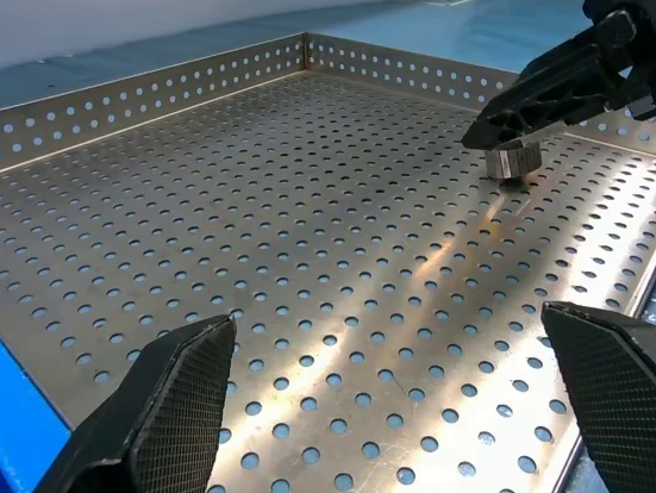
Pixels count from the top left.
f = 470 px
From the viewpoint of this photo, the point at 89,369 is 19.0 cm away.
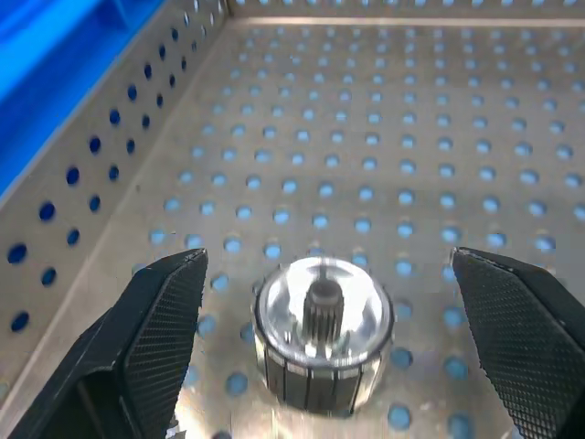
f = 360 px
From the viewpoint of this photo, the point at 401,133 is 17.8 cm away.
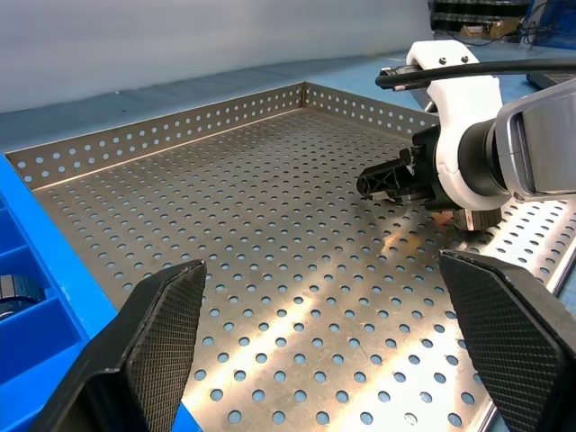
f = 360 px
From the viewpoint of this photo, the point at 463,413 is 16.8 cm away.
